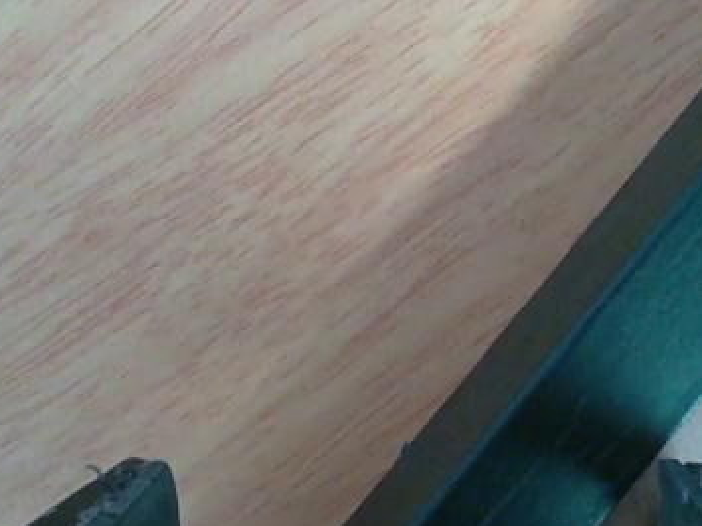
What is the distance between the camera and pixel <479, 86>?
~0.11 metres

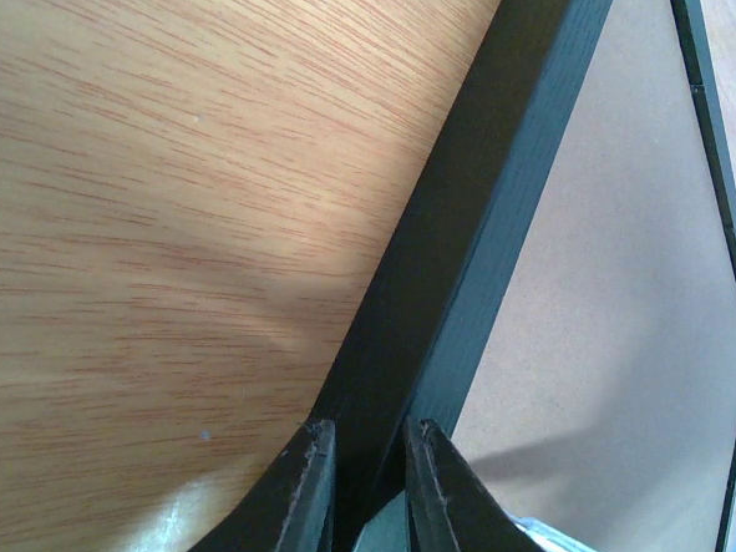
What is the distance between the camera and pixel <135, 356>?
~0.08 metres

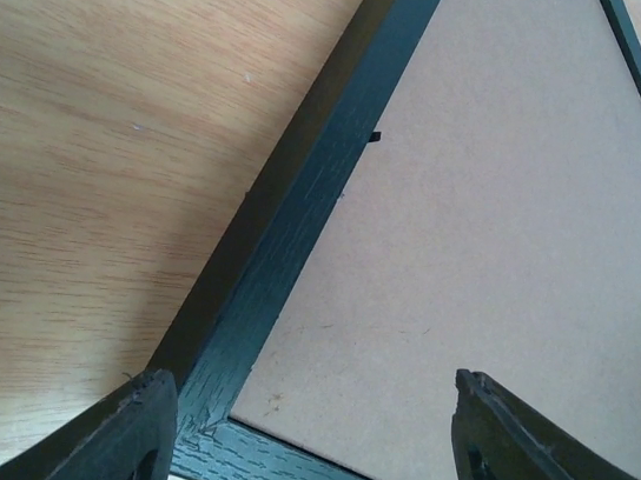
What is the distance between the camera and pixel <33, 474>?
~0.06 metres

